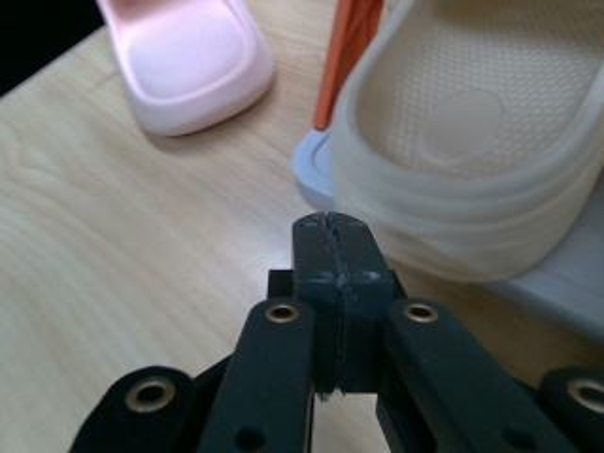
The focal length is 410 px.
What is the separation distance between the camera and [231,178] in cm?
21.3

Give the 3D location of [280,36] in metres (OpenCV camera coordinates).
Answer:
(-0.015, -0.128, 0.276)

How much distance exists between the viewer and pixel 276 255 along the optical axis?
0.18 metres

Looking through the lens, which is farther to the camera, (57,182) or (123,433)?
(57,182)

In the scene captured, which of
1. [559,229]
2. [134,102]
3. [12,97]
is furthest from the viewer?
[12,97]

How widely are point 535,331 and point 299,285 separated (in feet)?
0.35

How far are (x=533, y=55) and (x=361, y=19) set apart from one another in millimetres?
74

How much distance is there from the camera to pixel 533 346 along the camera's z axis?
140 millimetres

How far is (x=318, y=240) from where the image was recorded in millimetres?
93

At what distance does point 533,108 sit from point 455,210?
5.6 centimetres

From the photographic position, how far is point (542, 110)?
0.439 ft

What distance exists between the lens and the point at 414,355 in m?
0.06

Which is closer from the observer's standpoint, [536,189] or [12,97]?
[536,189]

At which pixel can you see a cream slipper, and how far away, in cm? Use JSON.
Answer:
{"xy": [499, 142], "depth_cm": 13.1}

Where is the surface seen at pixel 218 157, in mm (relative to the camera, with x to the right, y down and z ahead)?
(-46, -38, 223)

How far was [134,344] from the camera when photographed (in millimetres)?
171

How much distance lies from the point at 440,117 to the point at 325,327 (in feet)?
0.31

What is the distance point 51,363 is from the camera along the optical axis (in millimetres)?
174
